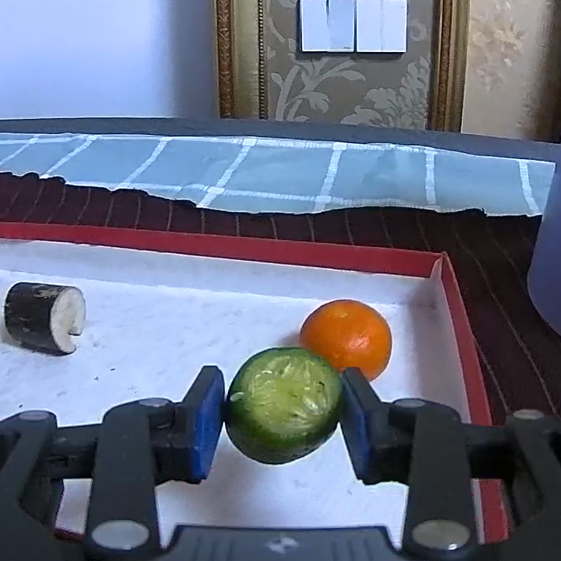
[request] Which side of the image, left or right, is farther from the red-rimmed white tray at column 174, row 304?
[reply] Right.
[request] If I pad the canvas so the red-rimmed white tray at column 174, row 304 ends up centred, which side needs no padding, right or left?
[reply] Right.
